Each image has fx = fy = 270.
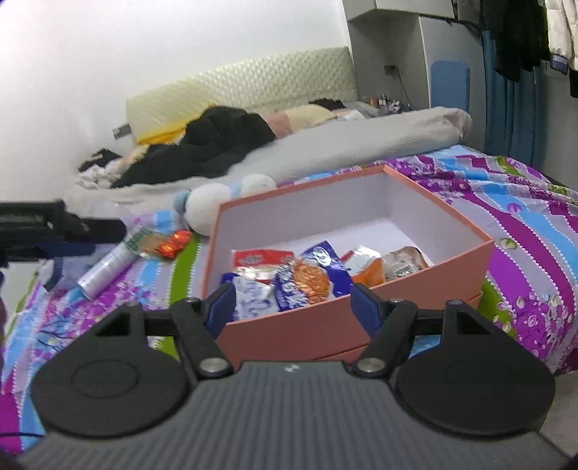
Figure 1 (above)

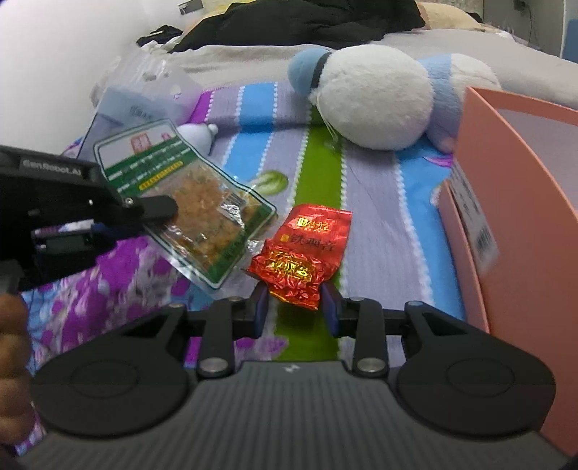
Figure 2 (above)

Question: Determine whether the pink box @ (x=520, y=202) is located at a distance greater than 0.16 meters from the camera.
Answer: No.

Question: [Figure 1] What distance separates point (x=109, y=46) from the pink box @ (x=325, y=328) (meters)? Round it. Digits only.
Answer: 2.5

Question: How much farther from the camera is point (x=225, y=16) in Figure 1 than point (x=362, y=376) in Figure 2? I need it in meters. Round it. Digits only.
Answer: 1.5

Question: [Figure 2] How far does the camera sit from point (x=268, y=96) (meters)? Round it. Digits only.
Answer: 0.3

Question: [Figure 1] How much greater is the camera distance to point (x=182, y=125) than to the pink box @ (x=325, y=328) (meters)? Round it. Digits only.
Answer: 1.5

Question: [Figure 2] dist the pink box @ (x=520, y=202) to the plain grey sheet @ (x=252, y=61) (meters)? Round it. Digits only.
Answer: 0.5

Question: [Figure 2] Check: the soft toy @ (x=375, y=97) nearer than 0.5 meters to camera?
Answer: Yes.

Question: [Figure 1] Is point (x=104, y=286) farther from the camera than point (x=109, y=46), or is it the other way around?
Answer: point (x=109, y=46)

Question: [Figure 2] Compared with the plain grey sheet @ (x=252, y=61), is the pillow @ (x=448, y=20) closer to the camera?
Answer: No.

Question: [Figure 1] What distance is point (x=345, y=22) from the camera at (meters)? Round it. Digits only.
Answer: 1.7

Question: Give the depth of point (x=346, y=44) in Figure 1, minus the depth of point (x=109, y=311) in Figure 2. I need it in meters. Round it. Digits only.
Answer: 1.6

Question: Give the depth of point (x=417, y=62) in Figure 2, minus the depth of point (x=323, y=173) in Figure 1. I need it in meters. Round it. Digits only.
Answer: -0.5

